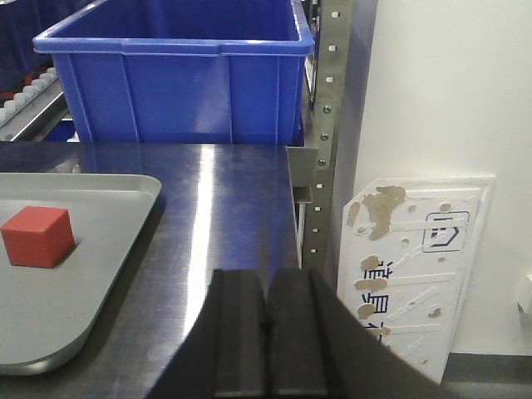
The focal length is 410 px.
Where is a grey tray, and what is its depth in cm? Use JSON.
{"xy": [51, 307], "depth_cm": 28.5}
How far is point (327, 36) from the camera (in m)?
0.649
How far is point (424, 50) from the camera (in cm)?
74.2
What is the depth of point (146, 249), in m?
0.352
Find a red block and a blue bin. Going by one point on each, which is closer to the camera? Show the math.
Red block: at (37, 236), depth ~ 30.5 cm
Blue bin: at (163, 71), depth ~ 53.4 cm
Compare the depths: 30.5 < 53.4
Closer: red block
